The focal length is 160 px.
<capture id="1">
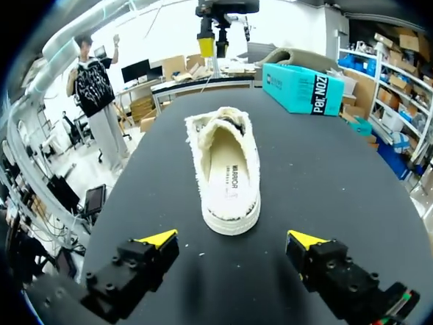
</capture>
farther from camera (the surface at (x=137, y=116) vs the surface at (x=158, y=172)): surface at (x=137, y=116)
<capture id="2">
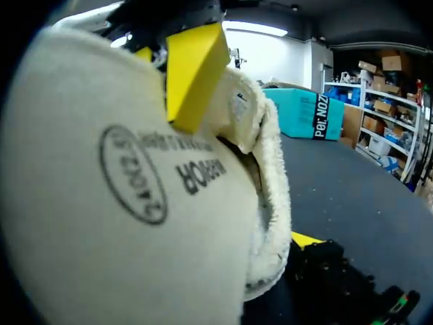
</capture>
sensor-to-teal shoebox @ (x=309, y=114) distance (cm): 38
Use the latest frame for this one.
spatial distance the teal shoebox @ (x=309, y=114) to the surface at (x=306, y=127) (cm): 4
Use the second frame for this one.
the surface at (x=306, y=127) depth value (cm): 39
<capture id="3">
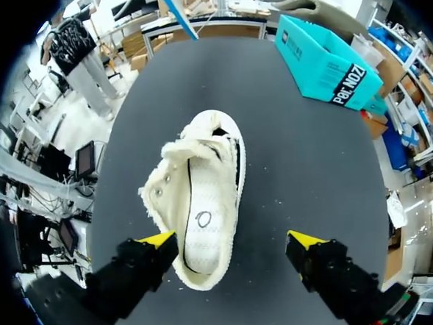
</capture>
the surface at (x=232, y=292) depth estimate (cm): 17
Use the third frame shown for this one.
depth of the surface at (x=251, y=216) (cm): 22
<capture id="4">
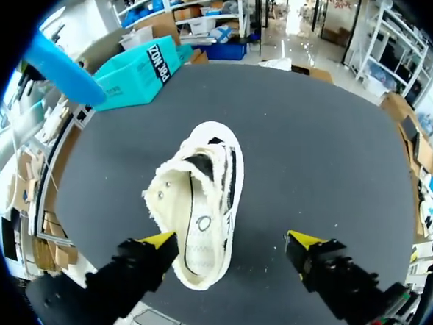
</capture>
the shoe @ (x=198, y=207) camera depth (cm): 21
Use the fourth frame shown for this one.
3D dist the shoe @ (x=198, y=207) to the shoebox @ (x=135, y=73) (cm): 37
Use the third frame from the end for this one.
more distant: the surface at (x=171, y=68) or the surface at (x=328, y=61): surface at (x=328, y=61)
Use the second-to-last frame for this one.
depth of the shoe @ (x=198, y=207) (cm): 22
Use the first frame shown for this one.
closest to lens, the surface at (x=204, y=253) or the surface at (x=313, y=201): surface at (x=204, y=253)
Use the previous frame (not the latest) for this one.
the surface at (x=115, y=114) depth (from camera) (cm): 144
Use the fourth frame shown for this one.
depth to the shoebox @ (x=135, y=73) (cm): 32
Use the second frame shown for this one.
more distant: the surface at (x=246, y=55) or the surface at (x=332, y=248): surface at (x=246, y=55)
